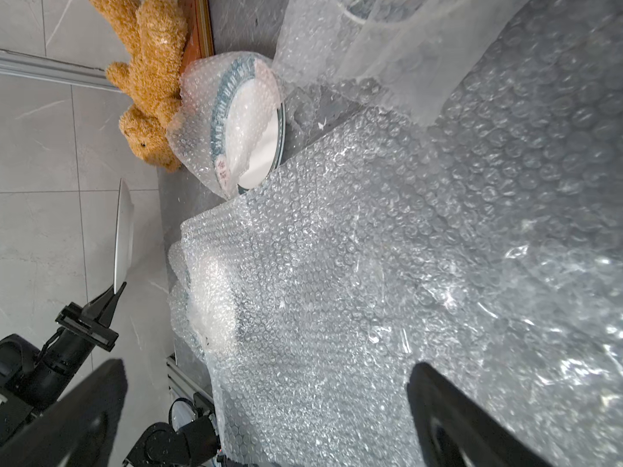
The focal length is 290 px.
Prompt: Check whether the bubble wrap sheet @ (485, 244) lies right of the TCP. Reply YES or NO.
Response: YES

Prompt: In the approach direction, what's the distance between the fingertips and the bubble wrap sheet @ (485, 244)?
Response: 96 mm

